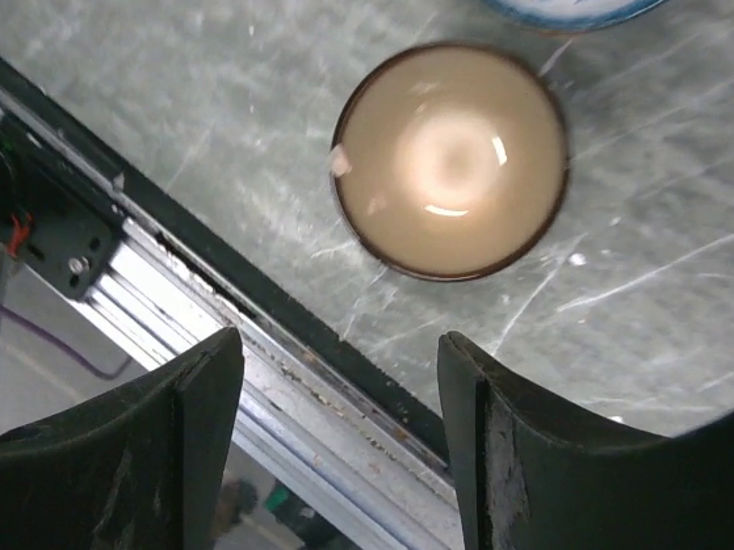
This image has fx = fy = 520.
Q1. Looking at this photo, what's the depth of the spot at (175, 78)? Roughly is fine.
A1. 32 centimetres or so.

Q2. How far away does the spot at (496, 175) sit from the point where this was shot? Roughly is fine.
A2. Maybe 28 centimetres.

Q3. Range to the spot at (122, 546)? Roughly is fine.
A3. 7 centimetres from the camera.

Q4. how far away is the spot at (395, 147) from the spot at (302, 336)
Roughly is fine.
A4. Around 15 centimetres.

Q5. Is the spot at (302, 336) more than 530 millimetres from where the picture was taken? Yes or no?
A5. no

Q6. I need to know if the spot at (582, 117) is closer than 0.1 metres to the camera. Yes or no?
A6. no

